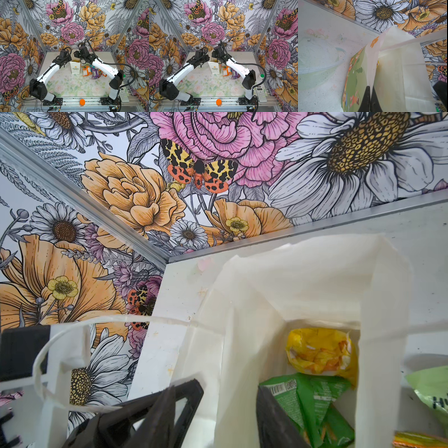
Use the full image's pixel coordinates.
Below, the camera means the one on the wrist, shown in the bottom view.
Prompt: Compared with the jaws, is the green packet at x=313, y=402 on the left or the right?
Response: Right.

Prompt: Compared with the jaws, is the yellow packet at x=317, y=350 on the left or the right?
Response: Right.

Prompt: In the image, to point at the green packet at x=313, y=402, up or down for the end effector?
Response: Down.

